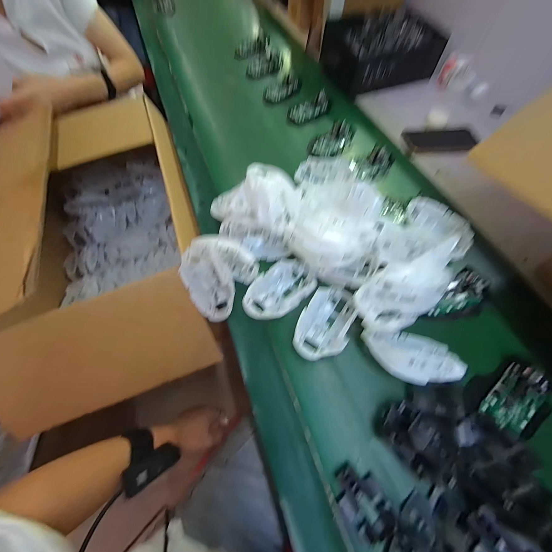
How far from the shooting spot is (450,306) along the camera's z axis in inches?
13.82

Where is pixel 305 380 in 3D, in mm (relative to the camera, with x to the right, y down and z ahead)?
(41, 144, 334)

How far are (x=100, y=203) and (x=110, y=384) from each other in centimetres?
51.9

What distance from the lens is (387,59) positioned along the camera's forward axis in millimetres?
549

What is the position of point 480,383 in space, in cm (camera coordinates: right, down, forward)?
(26.5, 13.9, 31.5)

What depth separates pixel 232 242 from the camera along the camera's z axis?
391mm

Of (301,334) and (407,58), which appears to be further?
(407,58)

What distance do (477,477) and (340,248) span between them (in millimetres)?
290

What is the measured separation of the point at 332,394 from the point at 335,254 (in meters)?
0.191

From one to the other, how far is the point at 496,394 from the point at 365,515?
21.1 cm

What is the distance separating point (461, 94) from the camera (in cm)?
58.0

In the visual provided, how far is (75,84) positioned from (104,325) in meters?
0.567

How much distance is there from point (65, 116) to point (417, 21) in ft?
2.786

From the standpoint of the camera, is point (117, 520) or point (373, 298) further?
point (117, 520)

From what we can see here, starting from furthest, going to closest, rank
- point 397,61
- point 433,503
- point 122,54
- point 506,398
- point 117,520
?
point 117,520 → point 122,54 → point 397,61 → point 506,398 → point 433,503

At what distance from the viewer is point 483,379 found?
0.317 m

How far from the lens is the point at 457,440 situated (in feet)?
0.918

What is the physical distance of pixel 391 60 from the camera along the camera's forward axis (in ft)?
1.822

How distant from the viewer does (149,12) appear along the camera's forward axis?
0.849 m

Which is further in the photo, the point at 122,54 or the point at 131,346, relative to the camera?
the point at 122,54

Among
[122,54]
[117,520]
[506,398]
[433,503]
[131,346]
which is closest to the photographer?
[433,503]

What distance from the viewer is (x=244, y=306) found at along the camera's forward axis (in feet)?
1.119

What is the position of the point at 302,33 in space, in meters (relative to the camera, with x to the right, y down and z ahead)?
(0.083, -0.760, 0.762)
